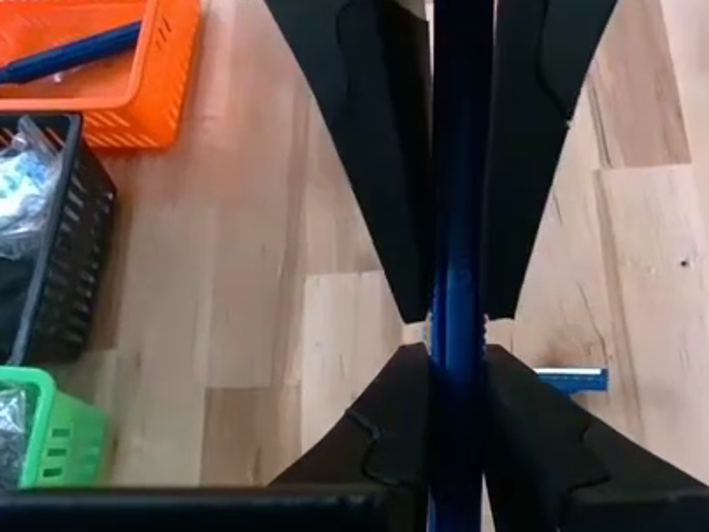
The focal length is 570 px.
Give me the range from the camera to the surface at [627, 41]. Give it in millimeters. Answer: 277 mm
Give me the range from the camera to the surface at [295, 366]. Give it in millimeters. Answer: 250 mm
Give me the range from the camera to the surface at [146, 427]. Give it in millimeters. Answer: 253 mm
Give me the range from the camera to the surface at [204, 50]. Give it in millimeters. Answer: 324 mm
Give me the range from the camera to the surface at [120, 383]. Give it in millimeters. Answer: 263 mm
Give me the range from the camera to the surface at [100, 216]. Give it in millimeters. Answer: 275 mm
